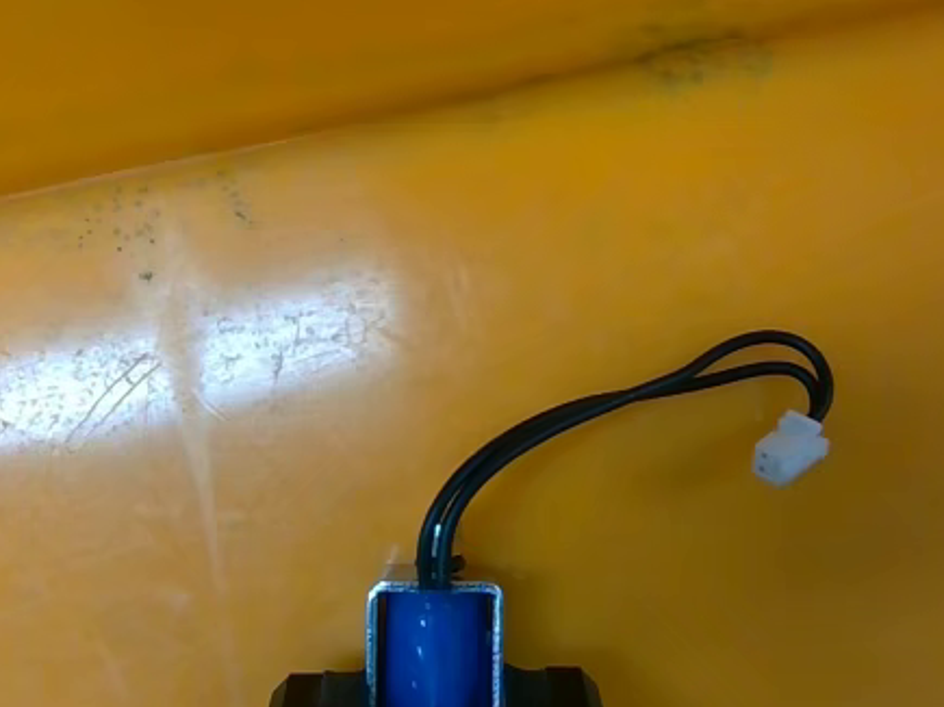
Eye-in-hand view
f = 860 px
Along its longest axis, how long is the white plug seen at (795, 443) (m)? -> About 0.010 m.
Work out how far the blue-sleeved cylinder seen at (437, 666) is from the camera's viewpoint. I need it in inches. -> About 3.7 in.
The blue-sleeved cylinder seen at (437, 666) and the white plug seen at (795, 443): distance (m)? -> About 0.053 m.
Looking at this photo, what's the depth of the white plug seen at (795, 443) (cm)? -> About 10.8 cm.
